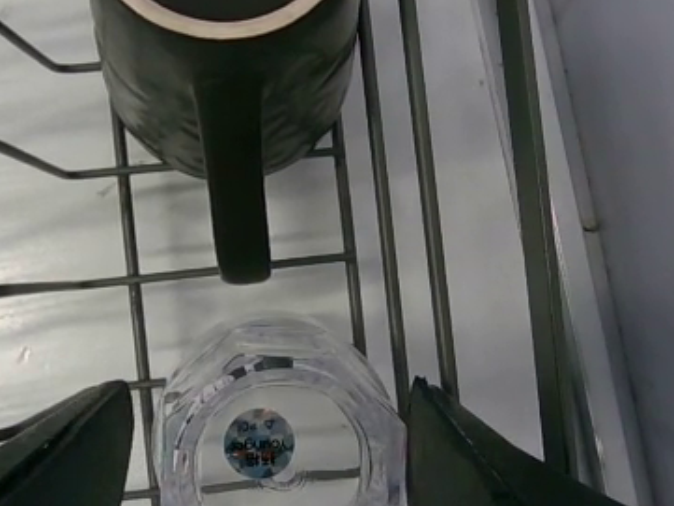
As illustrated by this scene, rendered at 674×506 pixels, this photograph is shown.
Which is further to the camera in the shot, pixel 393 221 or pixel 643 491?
pixel 643 491

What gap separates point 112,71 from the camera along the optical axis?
173mm

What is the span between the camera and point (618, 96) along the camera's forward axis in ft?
0.842

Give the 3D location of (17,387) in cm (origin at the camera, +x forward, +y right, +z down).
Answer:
(21.8, -9.9, 4.1)

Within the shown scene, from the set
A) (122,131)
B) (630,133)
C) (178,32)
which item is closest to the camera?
(178,32)

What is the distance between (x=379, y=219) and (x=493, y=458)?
0.449 feet

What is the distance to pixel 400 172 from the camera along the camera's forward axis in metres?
0.237

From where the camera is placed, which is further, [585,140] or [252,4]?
[585,140]

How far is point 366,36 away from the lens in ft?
0.781

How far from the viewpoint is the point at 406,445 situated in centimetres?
15.0

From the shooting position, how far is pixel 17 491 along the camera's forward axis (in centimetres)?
8.7

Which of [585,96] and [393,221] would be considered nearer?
[393,221]

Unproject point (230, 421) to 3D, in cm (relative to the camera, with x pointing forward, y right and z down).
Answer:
(15.3, -2.3, 3.6)

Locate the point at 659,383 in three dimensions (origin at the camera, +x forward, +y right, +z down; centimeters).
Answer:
(25.9, 11.2, 4.6)

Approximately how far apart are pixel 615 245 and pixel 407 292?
9.0 cm

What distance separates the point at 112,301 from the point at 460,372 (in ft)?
0.364

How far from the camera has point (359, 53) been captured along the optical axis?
0.790 feet

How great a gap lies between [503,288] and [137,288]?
11.5cm

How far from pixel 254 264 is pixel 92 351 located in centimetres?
7.8

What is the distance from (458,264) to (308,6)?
0.400 feet

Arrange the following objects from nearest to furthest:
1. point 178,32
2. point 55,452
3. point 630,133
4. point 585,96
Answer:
point 55,452 → point 178,32 → point 630,133 → point 585,96

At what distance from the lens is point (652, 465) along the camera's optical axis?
10.69 inches

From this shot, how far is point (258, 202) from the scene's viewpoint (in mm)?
164
